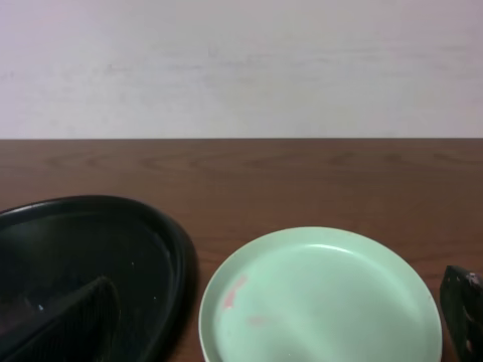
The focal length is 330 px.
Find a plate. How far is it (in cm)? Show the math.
Pixel: (316, 297)
Opposite edges: (204, 294), (430, 294)
Size in pixels = 430 - 204 = 226 px
Actual size ≈ 18.7 cm
Depth = focal length × actual size / size in pixels = 330 × 18.7 / 226 = 27.3 cm
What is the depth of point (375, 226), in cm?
38.6
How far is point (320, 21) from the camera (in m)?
0.531
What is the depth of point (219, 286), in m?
0.295
